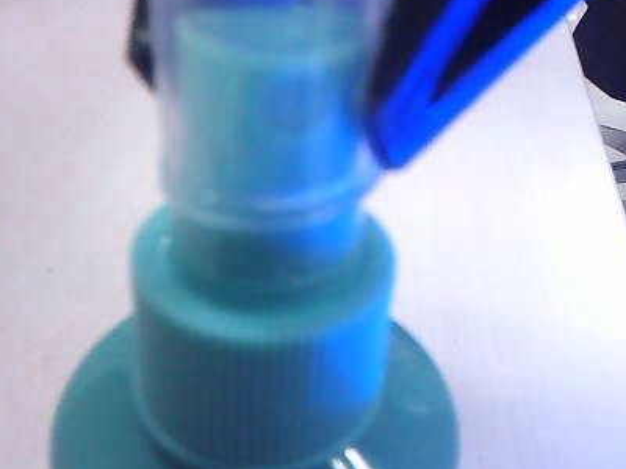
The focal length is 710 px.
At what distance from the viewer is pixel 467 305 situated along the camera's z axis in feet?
0.643

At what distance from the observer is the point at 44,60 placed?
0.907ft

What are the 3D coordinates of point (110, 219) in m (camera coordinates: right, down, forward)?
(-0.059, -0.004, 0.209)

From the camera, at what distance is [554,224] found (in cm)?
22.9

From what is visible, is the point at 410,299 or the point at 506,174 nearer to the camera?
the point at 410,299

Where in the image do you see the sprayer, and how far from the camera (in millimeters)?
(257,369), 67 millimeters

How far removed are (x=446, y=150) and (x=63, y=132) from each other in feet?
0.437

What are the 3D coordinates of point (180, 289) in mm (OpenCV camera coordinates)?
(-13, 5, 69)

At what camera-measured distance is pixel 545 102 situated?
29.3 cm

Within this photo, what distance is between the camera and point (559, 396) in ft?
0.574

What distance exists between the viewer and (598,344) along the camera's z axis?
19.0 centimetres

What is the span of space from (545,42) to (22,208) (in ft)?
0.817

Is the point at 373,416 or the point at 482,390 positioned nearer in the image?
the point at 373,416

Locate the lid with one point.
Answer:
(266, 27)

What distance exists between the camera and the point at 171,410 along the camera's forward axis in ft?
0.236

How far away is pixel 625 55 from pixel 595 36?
0.287 feet

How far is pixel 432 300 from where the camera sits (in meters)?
0.196

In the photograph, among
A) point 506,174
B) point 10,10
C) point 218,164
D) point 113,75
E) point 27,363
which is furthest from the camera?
point 10,10

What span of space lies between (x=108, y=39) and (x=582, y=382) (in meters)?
0.225
